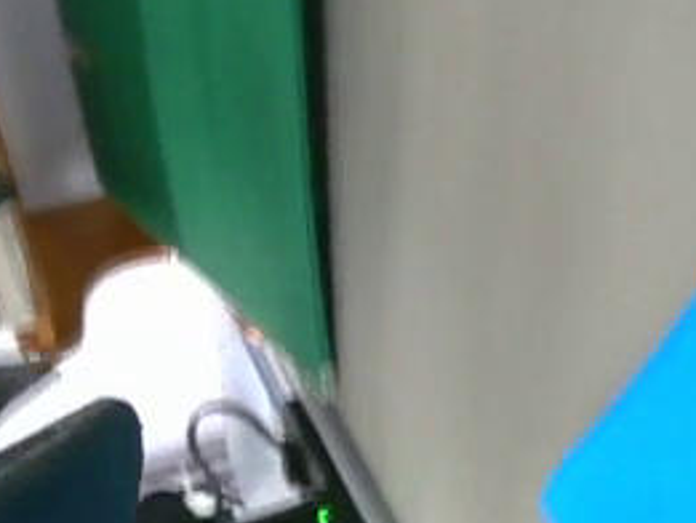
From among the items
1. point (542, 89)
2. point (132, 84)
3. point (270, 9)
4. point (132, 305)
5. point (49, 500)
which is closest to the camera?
point (49, 500)

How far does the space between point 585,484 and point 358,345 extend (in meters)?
0.248

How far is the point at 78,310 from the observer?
2.329 feet

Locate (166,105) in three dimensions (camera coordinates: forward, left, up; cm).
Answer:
(60.7, 10.0, 8.8)

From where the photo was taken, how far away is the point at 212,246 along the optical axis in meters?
0.644

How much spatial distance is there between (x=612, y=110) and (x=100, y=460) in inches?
7.02

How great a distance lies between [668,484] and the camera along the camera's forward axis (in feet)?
0.863

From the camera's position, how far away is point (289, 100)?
1.599ft

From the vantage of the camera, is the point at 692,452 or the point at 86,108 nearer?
the point at 692,452

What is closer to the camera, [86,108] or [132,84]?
[132,84]

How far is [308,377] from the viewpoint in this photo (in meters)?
0.612

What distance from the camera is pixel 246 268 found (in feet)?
2.020

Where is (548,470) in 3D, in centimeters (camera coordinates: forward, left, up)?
(35.7, -7.0, -7.3)

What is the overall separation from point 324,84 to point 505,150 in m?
0.175

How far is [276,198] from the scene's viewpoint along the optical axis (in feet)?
1.788

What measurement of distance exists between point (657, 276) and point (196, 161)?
386 millimetres

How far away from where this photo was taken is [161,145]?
25.22 inches

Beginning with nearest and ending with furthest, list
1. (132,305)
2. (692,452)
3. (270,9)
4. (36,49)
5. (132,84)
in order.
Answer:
(692,452), (270,9), (132,84), (36,49), (132,305)

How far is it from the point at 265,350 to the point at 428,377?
324 millimetres

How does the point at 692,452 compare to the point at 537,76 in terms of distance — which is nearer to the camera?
the point at 692,452

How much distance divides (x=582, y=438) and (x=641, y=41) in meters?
0.116

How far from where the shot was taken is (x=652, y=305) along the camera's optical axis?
27.1 centimetres

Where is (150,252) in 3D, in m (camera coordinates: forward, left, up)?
(0.748, 0.135, 0.006)
